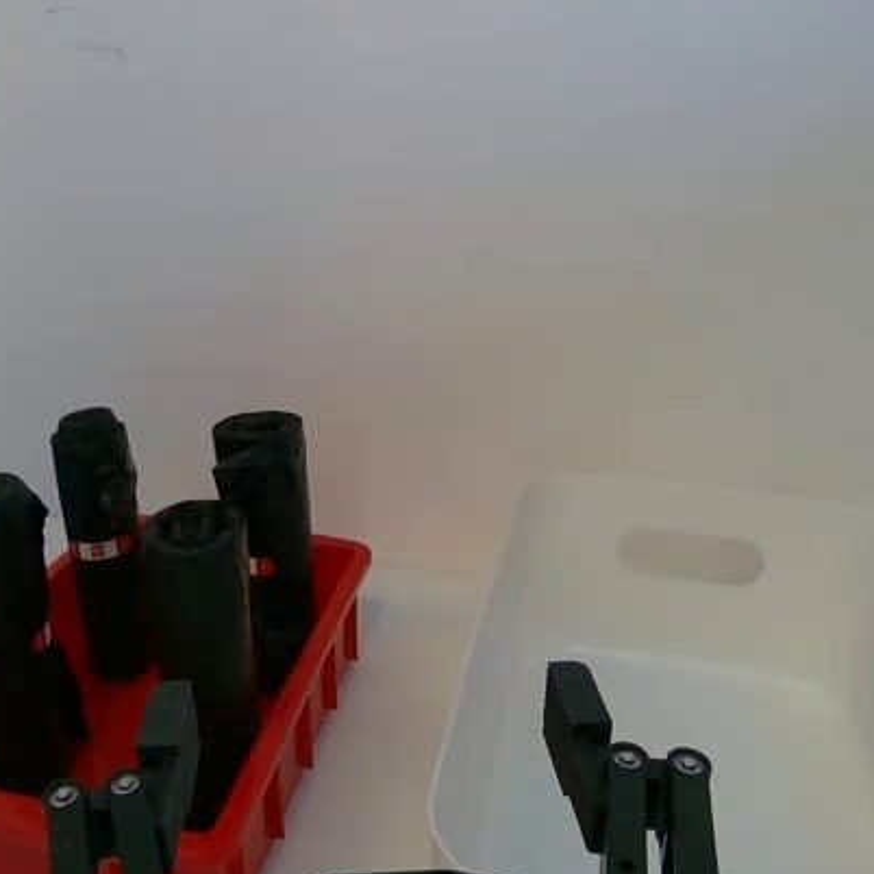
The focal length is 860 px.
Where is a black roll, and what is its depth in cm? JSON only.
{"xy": [259, 446], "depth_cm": 42.6}
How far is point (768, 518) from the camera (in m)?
0.47
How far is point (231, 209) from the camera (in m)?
0.56
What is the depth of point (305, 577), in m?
0.47
